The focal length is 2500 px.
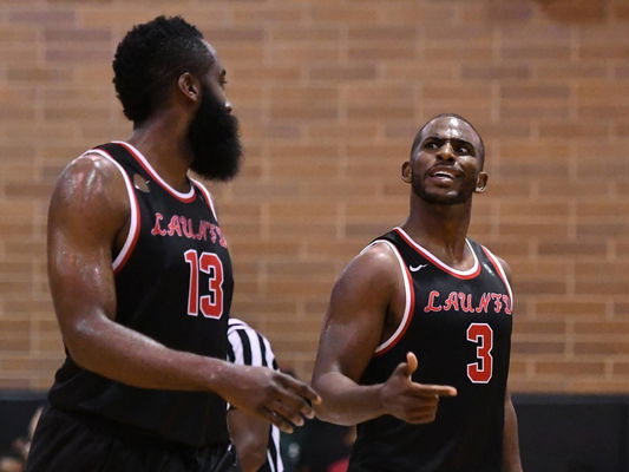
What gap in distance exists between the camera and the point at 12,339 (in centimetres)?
1441

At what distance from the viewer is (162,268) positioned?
637 cm

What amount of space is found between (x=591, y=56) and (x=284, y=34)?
1.77 metres

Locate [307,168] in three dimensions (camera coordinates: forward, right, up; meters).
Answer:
(14.35, -0.04, 0.39)

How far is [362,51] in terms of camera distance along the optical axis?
1436 cm

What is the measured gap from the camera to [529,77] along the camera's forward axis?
1428 cm

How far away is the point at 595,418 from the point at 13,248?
3487 mm

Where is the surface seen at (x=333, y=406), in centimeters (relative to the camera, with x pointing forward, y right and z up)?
(747, 6, -51)

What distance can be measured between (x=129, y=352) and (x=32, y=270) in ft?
28.9

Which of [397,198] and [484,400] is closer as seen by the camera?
[484,400]

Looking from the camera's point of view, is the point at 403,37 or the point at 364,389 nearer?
the point at 364,389

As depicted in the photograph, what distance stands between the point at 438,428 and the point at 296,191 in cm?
660

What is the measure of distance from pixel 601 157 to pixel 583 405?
57.0 inches

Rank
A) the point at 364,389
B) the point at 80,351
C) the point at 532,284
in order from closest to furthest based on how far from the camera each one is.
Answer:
the point at 80,351
the point at 364,389
the point at 532,284

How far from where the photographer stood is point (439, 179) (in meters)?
8.21

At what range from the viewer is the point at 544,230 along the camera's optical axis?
46.6 feet

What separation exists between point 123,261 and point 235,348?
135 inches

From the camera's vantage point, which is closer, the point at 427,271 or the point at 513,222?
the point at 427,271

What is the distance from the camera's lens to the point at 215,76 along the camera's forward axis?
22.6ft

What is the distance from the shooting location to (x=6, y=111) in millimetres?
14516

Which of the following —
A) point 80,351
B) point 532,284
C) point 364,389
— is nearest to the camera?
point 80,351

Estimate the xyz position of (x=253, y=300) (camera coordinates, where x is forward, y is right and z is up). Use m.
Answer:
(14.36, -0.35, -0.37)

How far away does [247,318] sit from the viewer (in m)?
14.3
